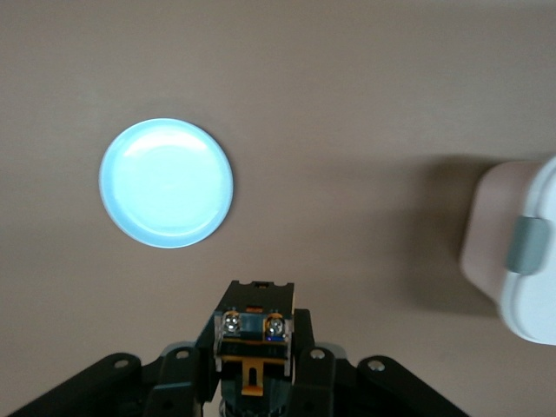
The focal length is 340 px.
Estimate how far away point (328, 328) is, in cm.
55.1
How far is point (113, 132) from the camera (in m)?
0.482
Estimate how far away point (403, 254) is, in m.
0.533
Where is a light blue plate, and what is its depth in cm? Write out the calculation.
Location: (167, 182)
Edge pixels: (99, 183), (232, 183)
Apparent size = 232 − 99 = 133 px
Real size ≈ 18.9 cm
Distance from the camera = focal length × real size ÷ apparent size = 340 × 18.9 ÷ 133 = 48.3 cm
